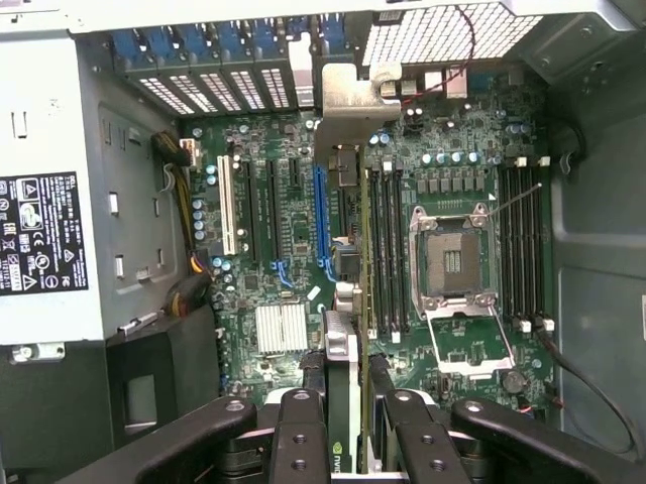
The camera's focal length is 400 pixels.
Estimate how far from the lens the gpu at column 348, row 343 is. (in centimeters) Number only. 13.9
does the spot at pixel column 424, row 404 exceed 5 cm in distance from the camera yes
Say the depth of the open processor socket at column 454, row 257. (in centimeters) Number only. 35.6
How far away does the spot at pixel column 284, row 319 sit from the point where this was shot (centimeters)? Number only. 35.6
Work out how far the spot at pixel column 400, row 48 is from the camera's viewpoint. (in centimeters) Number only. 28.6
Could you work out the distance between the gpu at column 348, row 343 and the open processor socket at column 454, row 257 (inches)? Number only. 9.6
